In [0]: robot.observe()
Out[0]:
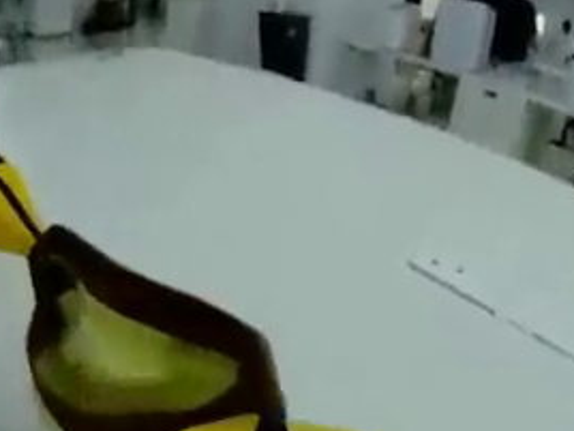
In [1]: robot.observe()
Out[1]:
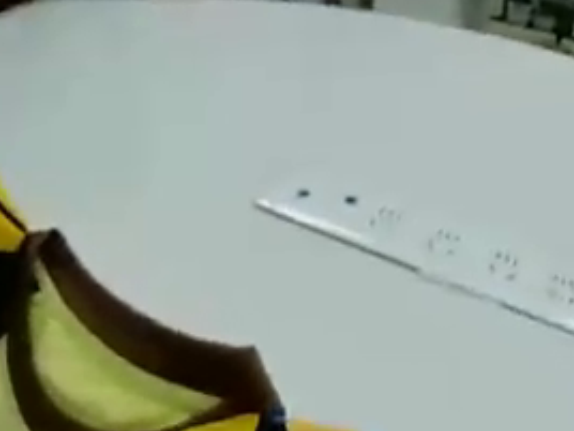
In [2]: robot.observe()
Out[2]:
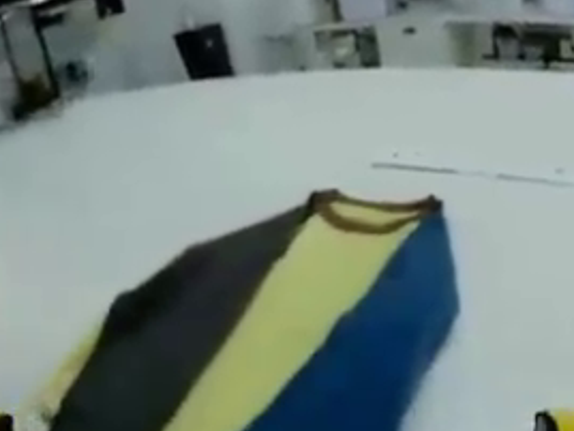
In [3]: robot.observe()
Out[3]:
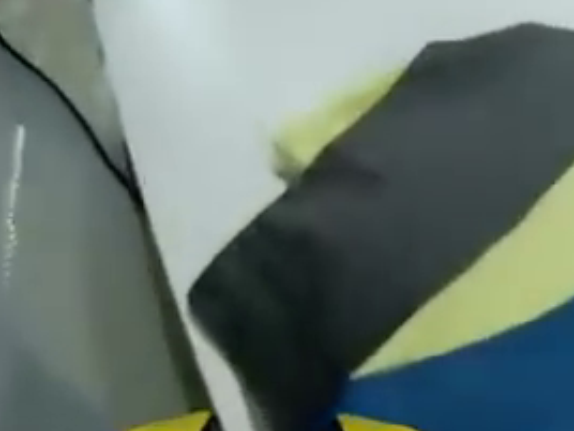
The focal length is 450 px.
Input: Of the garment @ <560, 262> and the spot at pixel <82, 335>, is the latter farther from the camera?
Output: yes
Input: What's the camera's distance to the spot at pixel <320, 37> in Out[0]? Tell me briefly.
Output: That's 284.1 cm.
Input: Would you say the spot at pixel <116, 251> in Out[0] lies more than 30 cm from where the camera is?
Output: yes
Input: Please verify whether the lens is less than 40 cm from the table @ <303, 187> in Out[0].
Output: no
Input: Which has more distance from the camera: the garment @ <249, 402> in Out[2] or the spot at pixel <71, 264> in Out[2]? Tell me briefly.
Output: The spot at pixel <71, 264> in Out[2] is further.
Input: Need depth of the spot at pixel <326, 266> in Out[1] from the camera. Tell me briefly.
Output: 27.0 cm.
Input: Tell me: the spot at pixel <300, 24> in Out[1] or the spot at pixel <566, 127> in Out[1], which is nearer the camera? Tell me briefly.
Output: The spot at pixel <566, 127> in Out[1] is closer to the camera.
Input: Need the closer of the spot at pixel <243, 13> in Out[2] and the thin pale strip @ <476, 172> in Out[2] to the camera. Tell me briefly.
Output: the thin pale strip @ <476, 172> in Out[2]
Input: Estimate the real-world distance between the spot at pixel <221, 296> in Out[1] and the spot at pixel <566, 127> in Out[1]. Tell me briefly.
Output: About 40.3 cm apart.
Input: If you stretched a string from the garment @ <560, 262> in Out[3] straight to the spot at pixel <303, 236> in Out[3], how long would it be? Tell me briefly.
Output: Roughly 11.4 cm in a straight line.
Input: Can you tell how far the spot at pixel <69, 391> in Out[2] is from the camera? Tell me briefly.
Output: The camera is 30.6 cm from the spot at pixel <69, 391> in Out[2].
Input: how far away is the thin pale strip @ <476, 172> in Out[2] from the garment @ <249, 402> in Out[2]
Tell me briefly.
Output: roughly 40.2 cm
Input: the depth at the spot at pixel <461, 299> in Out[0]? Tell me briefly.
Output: About 49.1 cm from the camera.
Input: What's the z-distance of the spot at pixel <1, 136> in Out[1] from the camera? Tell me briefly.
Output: The depth is 45.4 cm.
